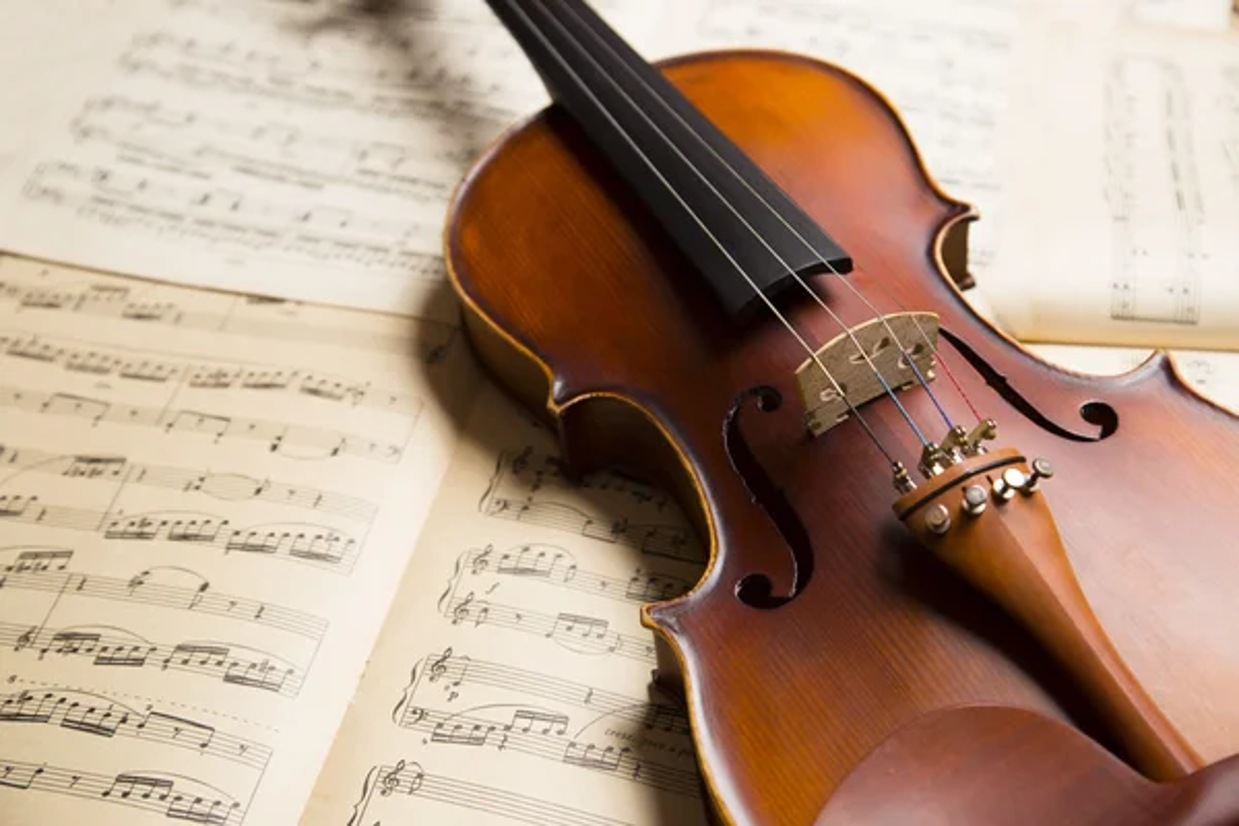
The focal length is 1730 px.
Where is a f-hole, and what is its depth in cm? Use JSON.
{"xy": [769, 502], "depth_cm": 47.1}
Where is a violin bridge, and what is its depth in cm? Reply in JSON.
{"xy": [870, 368], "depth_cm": 46.5}
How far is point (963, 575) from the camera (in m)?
0.43
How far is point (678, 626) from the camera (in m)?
0.45
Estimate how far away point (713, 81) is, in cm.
58.1
